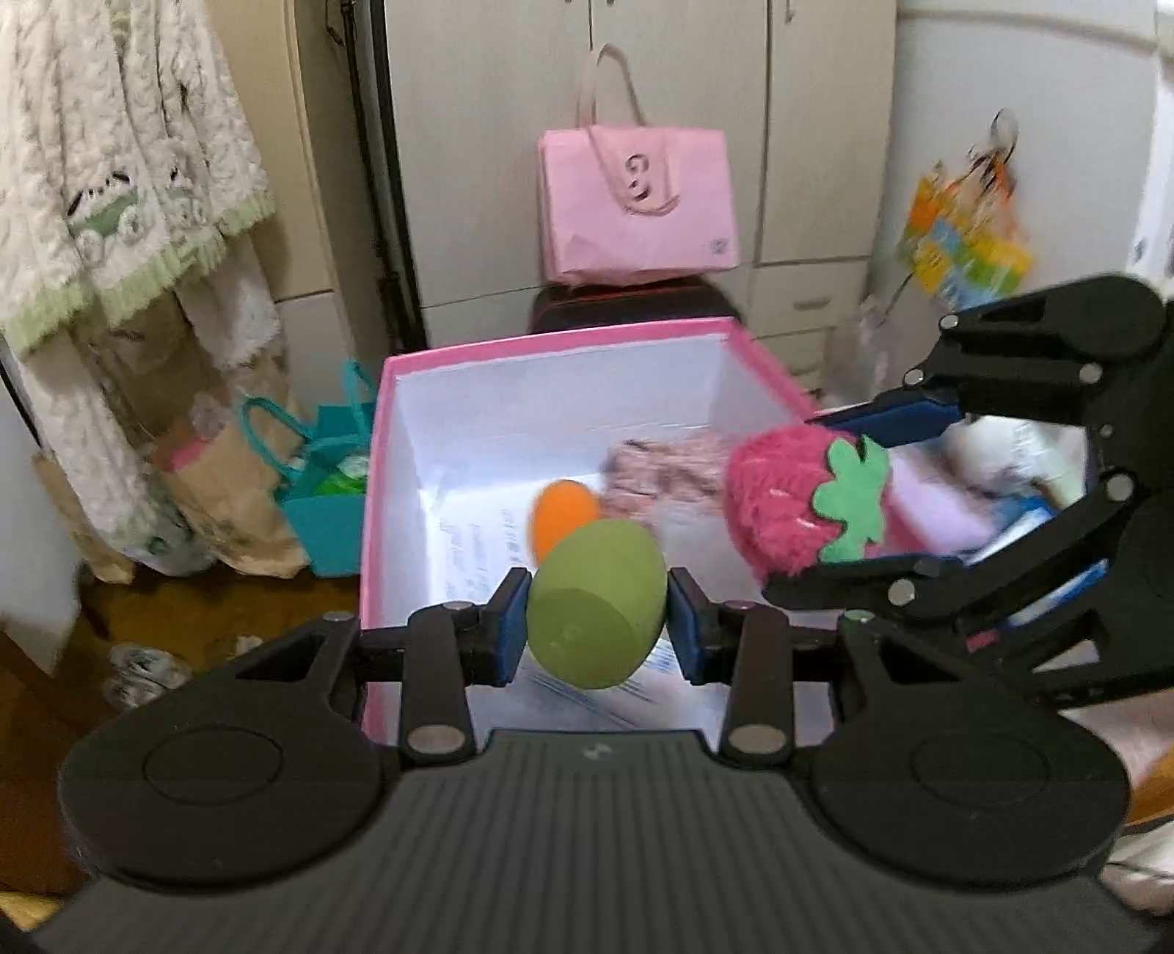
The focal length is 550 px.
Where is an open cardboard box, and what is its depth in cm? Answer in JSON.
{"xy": [557, 410], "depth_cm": 32.6}
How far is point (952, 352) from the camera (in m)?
0.15
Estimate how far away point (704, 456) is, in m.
0.32
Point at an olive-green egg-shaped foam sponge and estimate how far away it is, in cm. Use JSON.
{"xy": [596, 601], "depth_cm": 12.5}
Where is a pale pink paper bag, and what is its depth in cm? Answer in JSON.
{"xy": [638, 205], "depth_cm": 82.0}
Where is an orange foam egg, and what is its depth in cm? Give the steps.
Pixel: (560, 514)
Opposite edges: (527, 537), (590, 489)
Size in pixels = sqrt((590 - 527)^2 + (537 - 489)^2) = 79 px
Actual size ≈ 4.4 cm
Depth = focal length * actual size / size in pixels = 550 * 4.4 / 79 = 30.6 cm
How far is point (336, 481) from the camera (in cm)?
89.0
